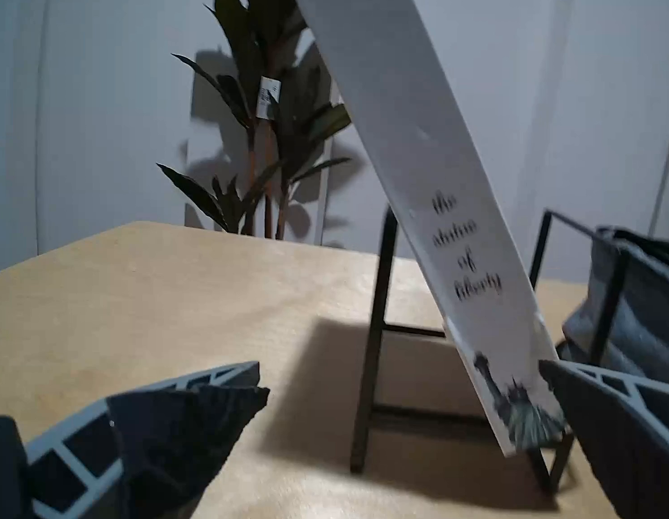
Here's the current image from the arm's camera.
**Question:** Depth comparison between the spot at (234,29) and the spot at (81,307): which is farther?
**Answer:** The spot at (234,29).

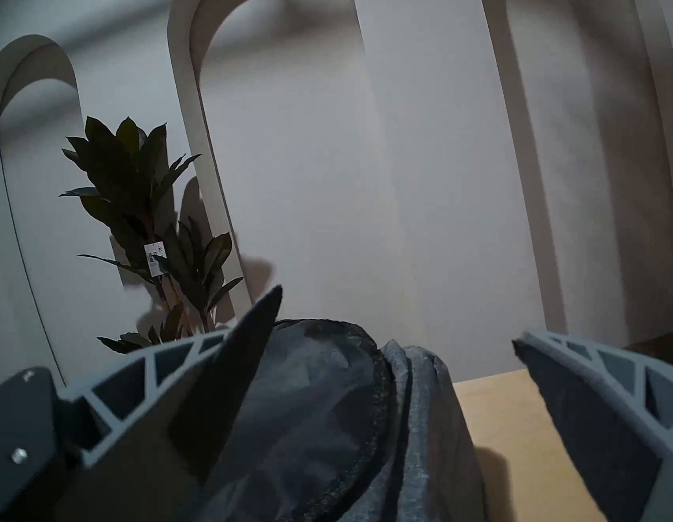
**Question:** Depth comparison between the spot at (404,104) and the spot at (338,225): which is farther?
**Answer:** The spot at (338,225).

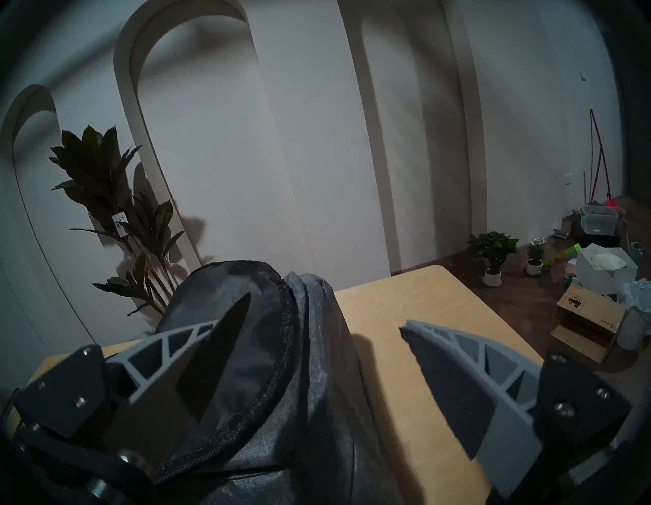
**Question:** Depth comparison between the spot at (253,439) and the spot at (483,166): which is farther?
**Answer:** The spot at (483,166).

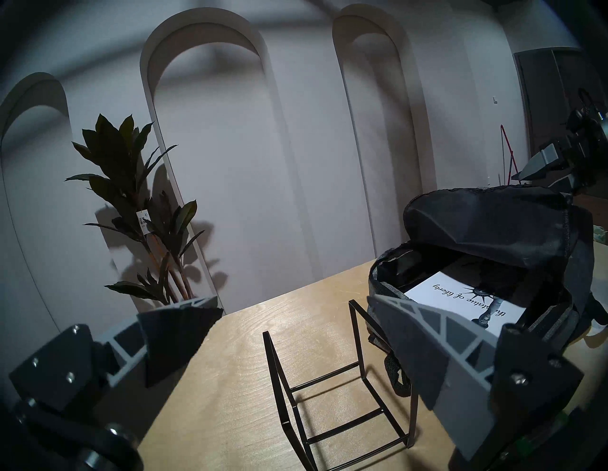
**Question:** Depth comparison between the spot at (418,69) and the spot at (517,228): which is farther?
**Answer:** The spot at (418,69).

